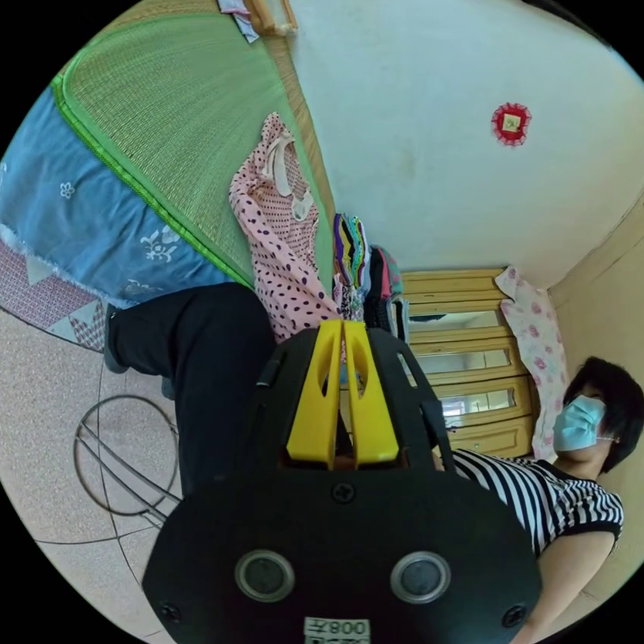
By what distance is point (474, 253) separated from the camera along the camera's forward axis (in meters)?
1.922

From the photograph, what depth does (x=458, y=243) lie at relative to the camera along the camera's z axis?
1.835m

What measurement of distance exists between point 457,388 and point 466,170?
6.373 feet

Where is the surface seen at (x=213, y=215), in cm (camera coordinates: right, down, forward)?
(-21.4, -20.7, 36.9)

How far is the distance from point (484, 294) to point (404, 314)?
1159 millimetres

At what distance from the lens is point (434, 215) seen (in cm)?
157.5

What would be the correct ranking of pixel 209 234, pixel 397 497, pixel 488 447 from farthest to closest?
1. pixel 488 447
2. pixel 209 234
3. pixel 397 497

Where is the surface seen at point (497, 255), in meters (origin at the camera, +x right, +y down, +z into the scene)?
(1.928, -0.771, 1.855)

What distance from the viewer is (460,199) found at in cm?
135.5

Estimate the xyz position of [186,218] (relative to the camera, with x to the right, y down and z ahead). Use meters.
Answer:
(-0.229, -0.172, 0.301)

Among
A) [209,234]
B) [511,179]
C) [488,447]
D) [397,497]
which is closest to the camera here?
[397,497]

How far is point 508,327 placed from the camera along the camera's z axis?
1810mm

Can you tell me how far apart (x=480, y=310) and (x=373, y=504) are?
8.378ft

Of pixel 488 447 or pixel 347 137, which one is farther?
pixel 488 447

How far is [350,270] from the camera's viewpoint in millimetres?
1553

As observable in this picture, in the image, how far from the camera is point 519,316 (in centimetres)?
173.9

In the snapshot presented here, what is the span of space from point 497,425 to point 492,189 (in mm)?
2185

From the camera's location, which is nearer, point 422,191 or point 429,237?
point 422,191

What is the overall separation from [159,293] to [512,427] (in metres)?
2.786

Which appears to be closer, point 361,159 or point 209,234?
point 209,234

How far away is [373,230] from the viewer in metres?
1.852

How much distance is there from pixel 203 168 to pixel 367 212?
62.37 inches

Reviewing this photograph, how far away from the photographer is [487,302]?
1944mm
